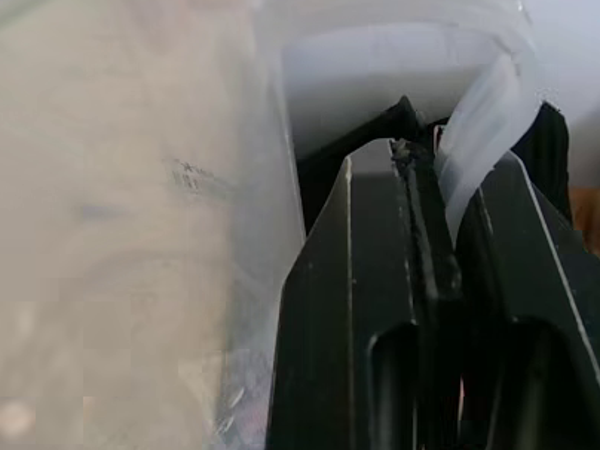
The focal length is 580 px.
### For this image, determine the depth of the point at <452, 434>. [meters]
0.066 m.

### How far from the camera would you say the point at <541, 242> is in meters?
0.061 m.

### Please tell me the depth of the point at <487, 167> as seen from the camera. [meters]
0.067 m.

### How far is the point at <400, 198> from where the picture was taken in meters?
0.067 m.

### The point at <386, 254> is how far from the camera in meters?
0.062 m.

